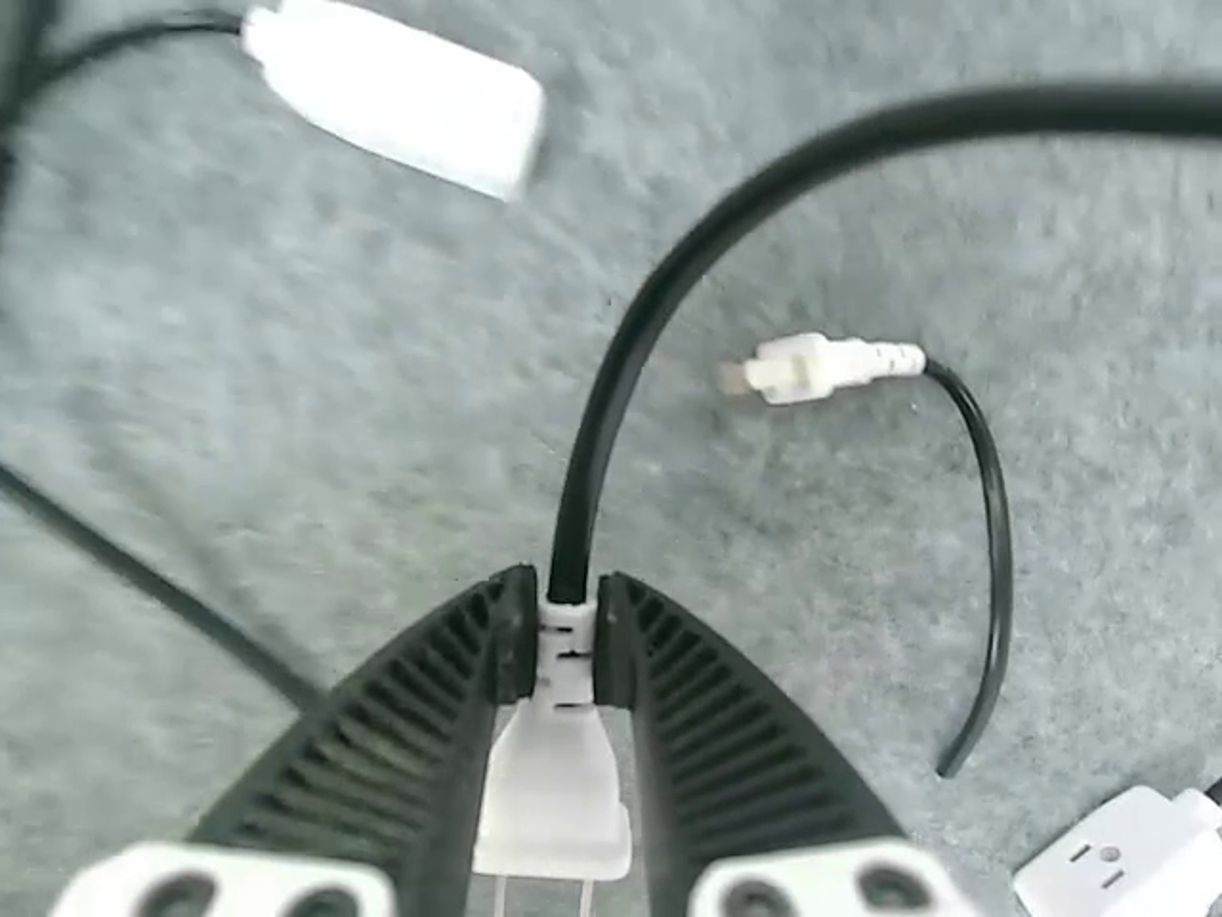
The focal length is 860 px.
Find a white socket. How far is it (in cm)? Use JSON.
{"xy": [405, 90], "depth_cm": 16.6}
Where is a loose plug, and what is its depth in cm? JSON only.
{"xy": [820, 365], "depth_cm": 20.7}
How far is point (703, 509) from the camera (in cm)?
21.6
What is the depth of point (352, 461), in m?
0.198
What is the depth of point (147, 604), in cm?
19.2
